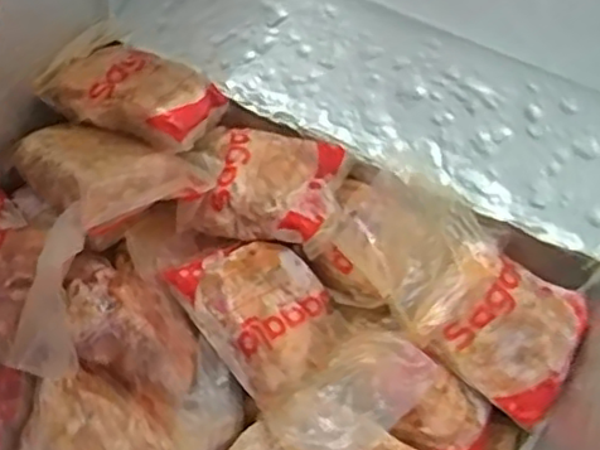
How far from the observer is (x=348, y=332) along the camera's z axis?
93.3 cm

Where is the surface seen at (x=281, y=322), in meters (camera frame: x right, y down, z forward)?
(-0.024, 0.111, 0.878)

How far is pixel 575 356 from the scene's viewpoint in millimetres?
961

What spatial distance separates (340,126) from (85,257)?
1.253ft

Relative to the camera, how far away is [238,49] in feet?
3.476

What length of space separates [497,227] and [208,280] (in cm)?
38.2

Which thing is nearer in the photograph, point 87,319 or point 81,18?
point 87,319

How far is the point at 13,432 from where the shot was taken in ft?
2.587

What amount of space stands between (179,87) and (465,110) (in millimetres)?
391

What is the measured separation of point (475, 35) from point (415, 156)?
23.1 cm

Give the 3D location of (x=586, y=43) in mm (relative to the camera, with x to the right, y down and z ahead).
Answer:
(373, -244, 1112)

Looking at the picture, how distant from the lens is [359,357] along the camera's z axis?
2.968 ft

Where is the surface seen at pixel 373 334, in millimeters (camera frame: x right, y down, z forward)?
(82, 130, 928)

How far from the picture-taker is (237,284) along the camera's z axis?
0.877m

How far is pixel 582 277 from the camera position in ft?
3.297

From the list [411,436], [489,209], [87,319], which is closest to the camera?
[87,319]

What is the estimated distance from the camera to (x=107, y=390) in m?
0.806

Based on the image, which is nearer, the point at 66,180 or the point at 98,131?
the point at 66,180

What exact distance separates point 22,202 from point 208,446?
1.232ft

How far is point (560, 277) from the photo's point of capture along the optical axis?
1.013 metres

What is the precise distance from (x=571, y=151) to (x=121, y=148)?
23.30 inches

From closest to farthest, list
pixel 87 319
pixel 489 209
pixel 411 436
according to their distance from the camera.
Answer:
1. pixel 87 319
2. pixel 411 436
3. pixel 489 209

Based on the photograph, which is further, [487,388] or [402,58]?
[402,58]
